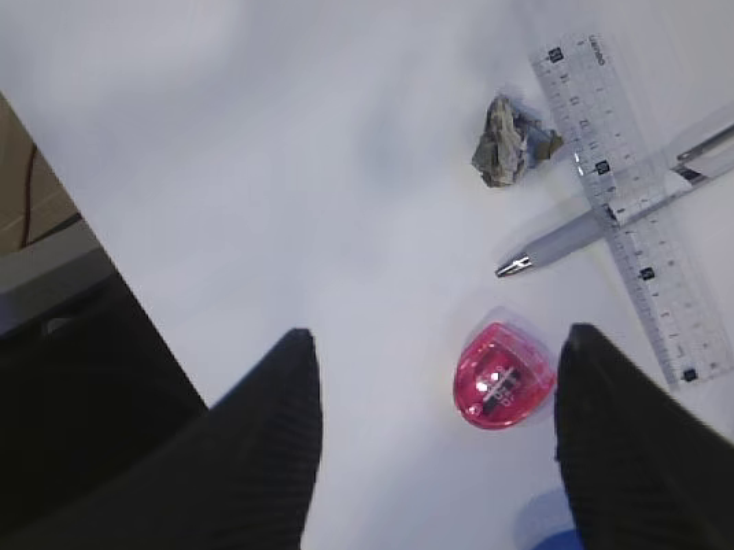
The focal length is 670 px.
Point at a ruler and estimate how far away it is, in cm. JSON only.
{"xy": [631, 210], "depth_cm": 28.3}
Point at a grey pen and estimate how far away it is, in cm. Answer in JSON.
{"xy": [660, 188], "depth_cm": 28.2}
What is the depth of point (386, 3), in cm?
29.8
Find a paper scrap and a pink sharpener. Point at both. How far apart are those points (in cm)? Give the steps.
Paper scrap: pixel (511, 140), depth ≈ 27.9 cm
Pink sharpener: pixel (505, 375), depth ≈ 28.5 cm
Difference in the image plane ≈ 9.9 cm
Depth difference = 28.5 - 27.9 = 0.6 cm
Distance = √(difference in the image plane² + depth difference²) = √(9.9² + 0.6²) = 9.9 cm
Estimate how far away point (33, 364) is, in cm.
57.0
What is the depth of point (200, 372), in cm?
31.9
